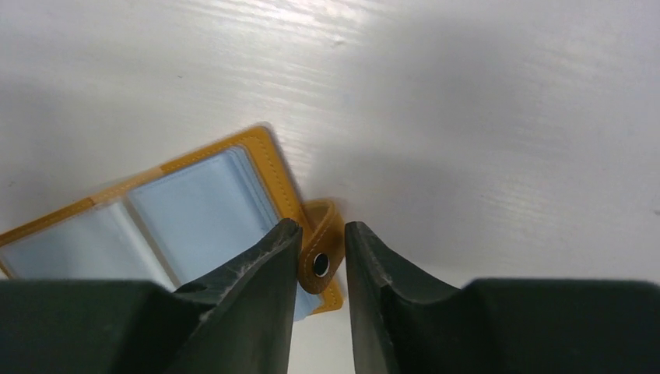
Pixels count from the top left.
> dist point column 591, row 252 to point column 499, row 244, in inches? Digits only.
1.7
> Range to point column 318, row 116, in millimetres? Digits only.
151
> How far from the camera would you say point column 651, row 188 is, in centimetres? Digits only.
14.4
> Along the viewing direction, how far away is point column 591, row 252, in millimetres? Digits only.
158
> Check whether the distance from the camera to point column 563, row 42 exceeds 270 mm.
no
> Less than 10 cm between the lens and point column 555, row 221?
no
